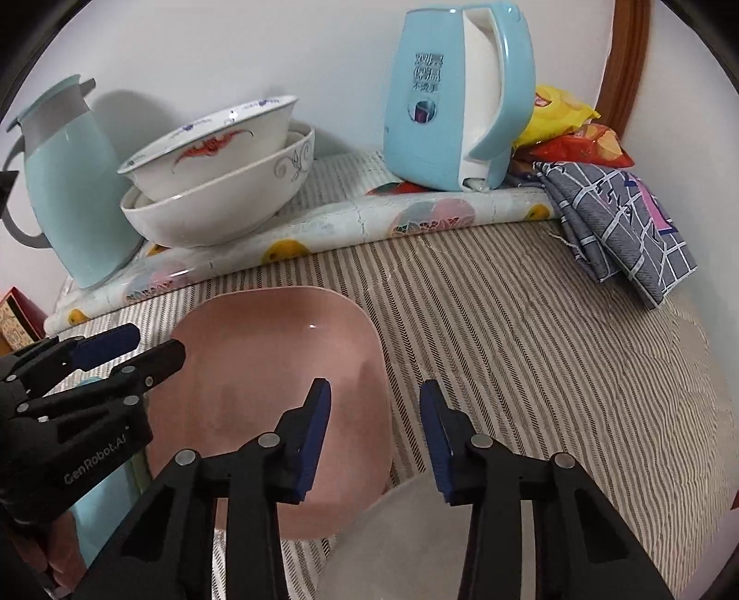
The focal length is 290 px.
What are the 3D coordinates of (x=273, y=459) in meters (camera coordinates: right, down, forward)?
(-0.029, 0.041, 0.070)

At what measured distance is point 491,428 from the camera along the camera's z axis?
0.503ft

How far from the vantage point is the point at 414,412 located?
16.0cm

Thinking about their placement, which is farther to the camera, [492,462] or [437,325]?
[437,325]

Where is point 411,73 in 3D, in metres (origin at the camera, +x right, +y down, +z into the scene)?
(0.034, -0.223, 0.191)

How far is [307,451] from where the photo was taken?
0.076m

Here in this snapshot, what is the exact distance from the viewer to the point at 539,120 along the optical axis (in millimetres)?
259

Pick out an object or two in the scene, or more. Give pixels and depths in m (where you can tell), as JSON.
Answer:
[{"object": "striped cloth", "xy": [531, 346], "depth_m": 0.184}, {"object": "white bowl", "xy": [397, 545]}, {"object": "pink plate", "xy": [277, 388], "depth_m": 0.164}]

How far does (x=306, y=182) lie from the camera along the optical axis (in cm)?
29.4

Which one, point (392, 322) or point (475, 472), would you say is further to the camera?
point (392, 322)

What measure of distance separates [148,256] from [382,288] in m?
0.255

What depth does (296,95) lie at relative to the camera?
0.255 meters

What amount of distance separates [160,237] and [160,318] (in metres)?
0.068

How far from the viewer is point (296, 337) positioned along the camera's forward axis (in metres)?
0.180

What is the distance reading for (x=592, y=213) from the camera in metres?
0.199

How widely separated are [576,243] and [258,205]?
11.62 inches

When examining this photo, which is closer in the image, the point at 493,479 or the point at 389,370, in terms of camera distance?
the point at 493,479

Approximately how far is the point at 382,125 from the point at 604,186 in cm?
29.1
